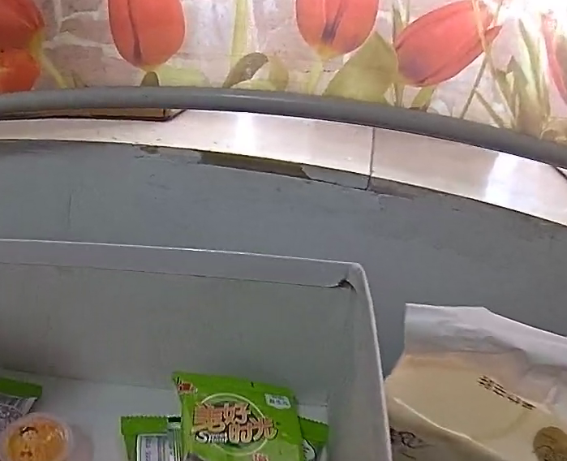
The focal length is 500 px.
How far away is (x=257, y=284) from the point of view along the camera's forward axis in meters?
0.293

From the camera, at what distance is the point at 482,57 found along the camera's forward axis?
34.5 cm

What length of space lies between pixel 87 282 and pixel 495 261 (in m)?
0.320

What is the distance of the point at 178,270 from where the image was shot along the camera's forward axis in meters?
0.291

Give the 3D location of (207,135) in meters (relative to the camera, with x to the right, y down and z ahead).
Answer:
(-0.067, -0.088, 0.448)

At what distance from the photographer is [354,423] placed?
22.3 centimetres

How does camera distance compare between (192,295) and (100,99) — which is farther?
(100,99)

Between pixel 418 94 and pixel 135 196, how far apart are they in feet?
0.854

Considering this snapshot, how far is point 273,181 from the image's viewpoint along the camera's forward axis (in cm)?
41.3

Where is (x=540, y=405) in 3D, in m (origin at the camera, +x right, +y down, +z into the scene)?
(0.149, 0.089, 0.244)

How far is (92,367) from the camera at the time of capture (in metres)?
0.322

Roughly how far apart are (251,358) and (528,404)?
175 mm

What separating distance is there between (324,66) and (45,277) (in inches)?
9.81

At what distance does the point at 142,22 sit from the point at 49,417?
295 mm

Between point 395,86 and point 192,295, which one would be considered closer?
point 192,295

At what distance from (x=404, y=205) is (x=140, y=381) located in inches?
9.67

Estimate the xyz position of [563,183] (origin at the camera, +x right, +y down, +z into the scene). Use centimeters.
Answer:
(29.9, -6.5, 47.5)

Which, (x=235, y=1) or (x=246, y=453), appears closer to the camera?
(x=246, y=453)

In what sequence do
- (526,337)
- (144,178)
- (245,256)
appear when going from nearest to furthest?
1. (526,337)
2. (245,256)
3. (144,178)

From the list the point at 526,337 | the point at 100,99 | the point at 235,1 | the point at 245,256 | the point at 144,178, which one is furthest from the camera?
the point at 144,178

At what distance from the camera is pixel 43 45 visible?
367 mm

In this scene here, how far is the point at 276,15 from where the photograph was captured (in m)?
0.348

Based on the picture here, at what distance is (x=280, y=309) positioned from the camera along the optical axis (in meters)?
0.299
